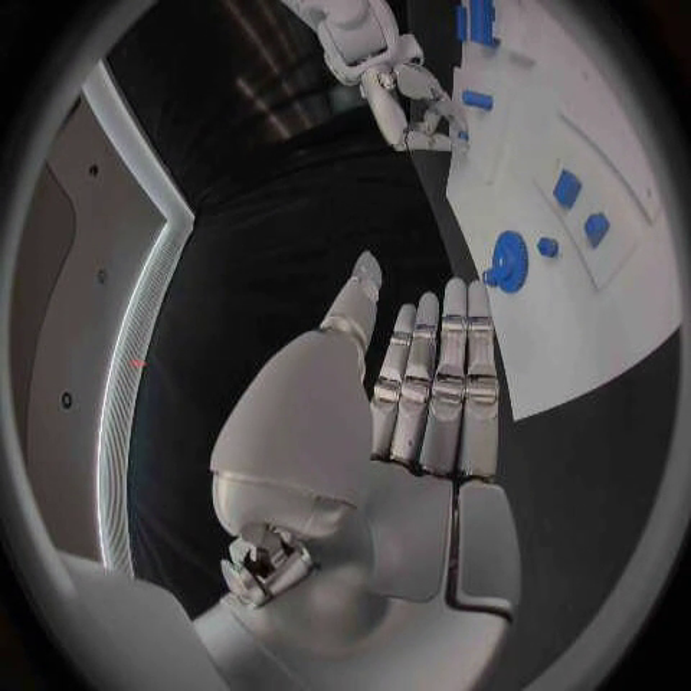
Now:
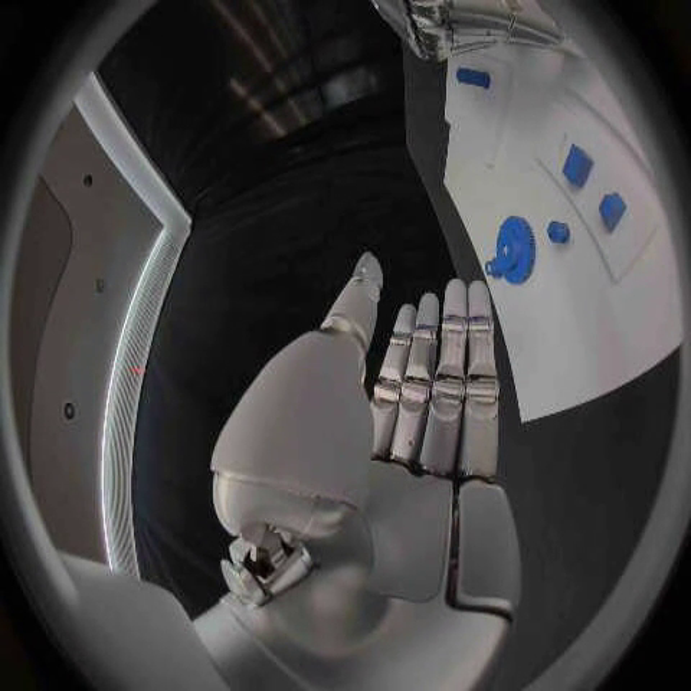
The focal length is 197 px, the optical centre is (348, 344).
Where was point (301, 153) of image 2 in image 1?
[306, 156]
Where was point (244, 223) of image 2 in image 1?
[247, 223]
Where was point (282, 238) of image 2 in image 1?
[286, 239]
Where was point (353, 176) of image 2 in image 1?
[356, 182]
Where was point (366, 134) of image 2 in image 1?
[370, 141]
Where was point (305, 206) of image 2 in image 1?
[309, 209]
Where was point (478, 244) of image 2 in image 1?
[476, 254]
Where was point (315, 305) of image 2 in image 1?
[316, 305]
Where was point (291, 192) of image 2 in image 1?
[295, 194]
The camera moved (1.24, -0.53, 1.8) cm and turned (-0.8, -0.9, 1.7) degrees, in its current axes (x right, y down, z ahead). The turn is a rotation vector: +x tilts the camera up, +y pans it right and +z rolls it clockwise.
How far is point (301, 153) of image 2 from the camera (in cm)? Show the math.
In image 1: (306, 156)
Lens distortion: too large to triangulate
Depth: about 90.7 cm
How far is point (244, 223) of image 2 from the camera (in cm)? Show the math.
In image 1: (247, 223)
Lens distortion: too large to triangulate
Depth: about 98.4 cm
